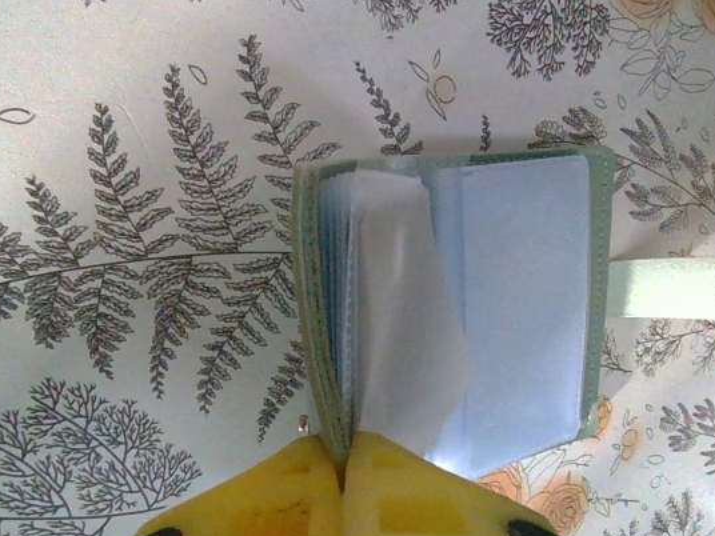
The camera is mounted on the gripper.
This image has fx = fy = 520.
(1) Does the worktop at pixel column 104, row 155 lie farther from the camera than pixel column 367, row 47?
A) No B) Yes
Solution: A
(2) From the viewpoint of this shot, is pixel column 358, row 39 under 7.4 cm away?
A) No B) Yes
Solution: A
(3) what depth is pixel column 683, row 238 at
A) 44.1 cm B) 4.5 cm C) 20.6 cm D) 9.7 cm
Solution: C
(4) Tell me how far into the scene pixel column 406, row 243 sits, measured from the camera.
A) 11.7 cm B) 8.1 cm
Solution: A
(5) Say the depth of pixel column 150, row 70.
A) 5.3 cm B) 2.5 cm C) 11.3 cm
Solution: C
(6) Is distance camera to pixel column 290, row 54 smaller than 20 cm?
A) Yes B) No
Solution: A
